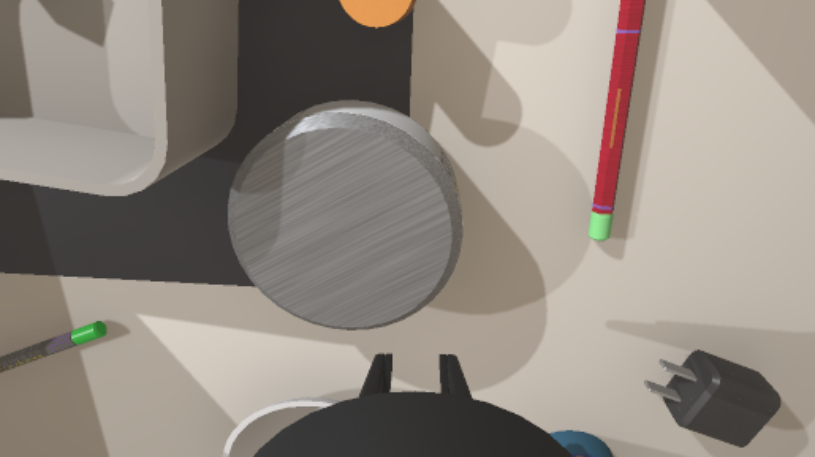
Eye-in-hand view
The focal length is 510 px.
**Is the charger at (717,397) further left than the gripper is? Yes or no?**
no

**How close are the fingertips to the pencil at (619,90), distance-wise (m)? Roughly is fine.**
approx. 0.12 meters

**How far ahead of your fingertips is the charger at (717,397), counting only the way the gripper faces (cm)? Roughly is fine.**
approx. 3 centimeters

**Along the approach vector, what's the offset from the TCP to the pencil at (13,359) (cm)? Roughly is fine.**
approx. 6 centimeters

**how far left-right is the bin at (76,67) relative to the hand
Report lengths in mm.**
127 millimeters to the left

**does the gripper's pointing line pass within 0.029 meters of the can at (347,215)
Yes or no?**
no

